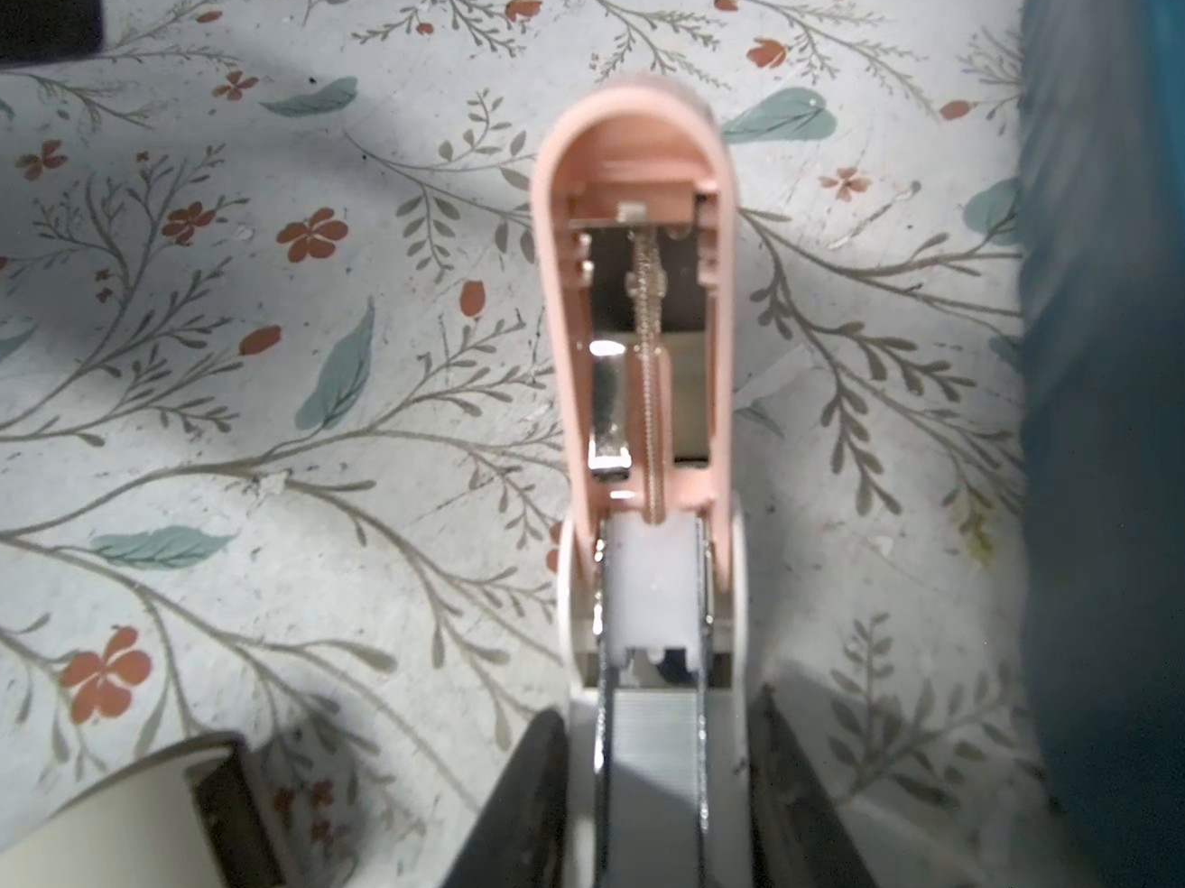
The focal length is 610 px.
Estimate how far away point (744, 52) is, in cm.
17.2
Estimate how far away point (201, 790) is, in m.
0.08
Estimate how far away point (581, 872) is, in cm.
7.8
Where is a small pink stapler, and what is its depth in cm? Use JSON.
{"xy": [635, 179], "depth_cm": 6.7}
